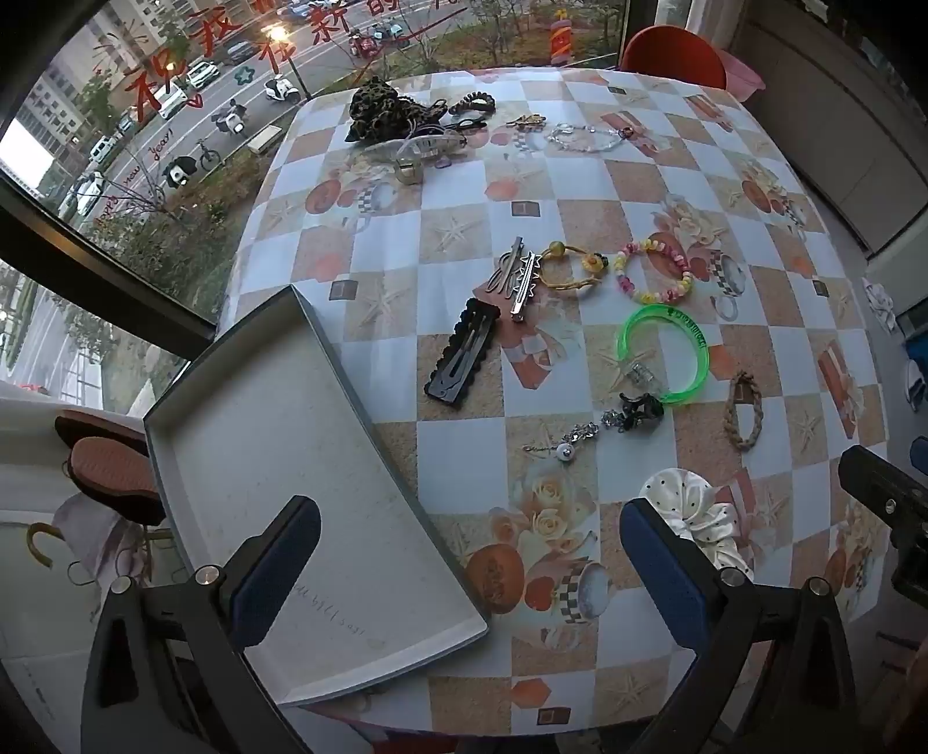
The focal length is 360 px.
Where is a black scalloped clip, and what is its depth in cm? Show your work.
Location: (464, 360)
Edge pixels: (439, 402), (489, 304)
Size in pixels = sqrt((489 - 439)^2 + (402 - 304)^2) = 110 px
True size: about 8.2 cm
Distance from the camera = focal length * true size / size in pixels = 360 * 8.2 / 110 = 26.8 cm
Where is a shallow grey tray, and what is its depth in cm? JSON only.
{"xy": [301, 463], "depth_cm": 25.3}
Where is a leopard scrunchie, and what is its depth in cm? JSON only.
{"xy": [380, 111], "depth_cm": 30.9}
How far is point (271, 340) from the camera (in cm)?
27.7
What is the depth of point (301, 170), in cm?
34.0
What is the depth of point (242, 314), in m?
0.295
